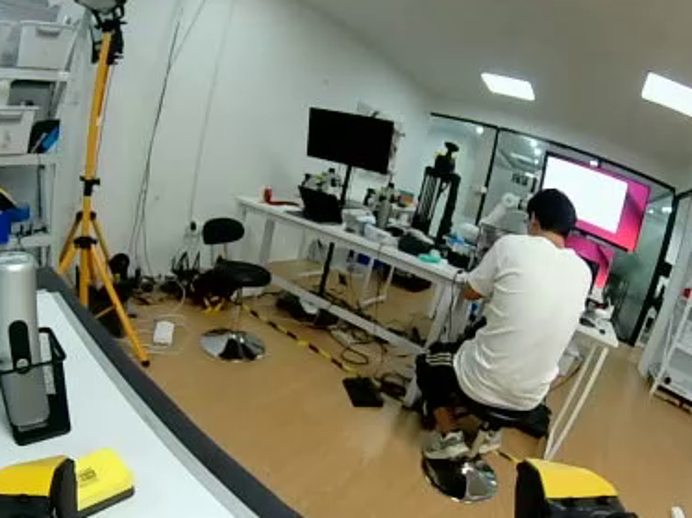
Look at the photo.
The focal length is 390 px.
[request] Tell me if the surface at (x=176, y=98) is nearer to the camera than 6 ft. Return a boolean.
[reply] false
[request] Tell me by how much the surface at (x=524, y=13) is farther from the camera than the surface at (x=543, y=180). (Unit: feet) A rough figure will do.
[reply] Close to 2 ft.
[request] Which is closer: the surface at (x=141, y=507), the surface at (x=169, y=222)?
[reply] The nearer one is the surface at (x=141, y=507).
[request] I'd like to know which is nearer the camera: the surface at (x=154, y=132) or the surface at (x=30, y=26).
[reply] It's the surface at (x=30, y=26).
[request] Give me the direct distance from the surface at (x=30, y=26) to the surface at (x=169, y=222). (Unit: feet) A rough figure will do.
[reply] Close to 6 ft.
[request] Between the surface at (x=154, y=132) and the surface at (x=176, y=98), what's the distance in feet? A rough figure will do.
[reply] The distance is about 1 ft.
